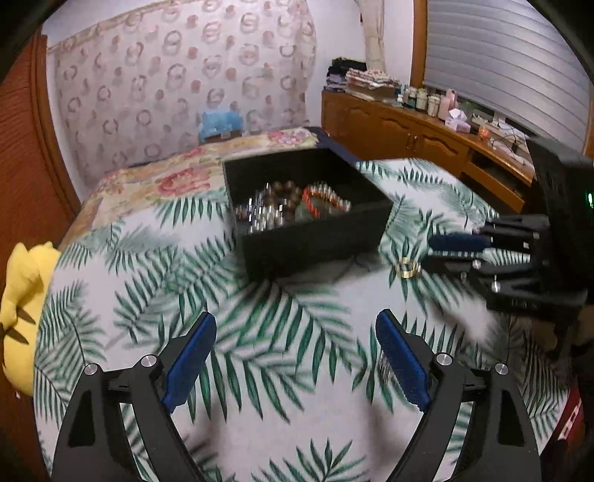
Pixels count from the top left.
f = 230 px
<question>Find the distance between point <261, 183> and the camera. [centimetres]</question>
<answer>About 25.3 cm.</answer>
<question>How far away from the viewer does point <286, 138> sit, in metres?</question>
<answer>About 1.244 m.</answer>
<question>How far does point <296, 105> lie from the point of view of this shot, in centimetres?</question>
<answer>About 178.9 cm.</answer>
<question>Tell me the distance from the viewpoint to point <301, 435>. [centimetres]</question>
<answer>About 10.8 cm.</answer>
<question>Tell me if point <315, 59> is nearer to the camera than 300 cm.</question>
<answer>Yes.</answer>
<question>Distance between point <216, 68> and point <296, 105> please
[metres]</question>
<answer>About 0.817 m.</answer>
